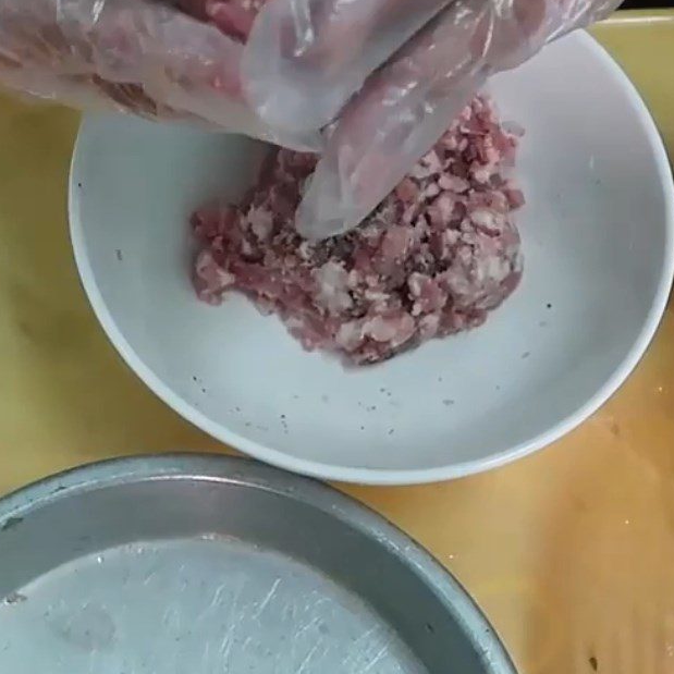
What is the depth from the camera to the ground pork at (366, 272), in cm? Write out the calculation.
Opposite edges: (193, 285), (524, 199)
Real size parallel to the image plane: about 15.2 cm
Size in the image = sqrt((524 - 193)^2 + (285 - 199)^2) = 342 px
Focal length: about 1290 px
Distance from the camera = focal length * real size / size in the image = 1290 * 15.2 / 342 = 57.3 cm
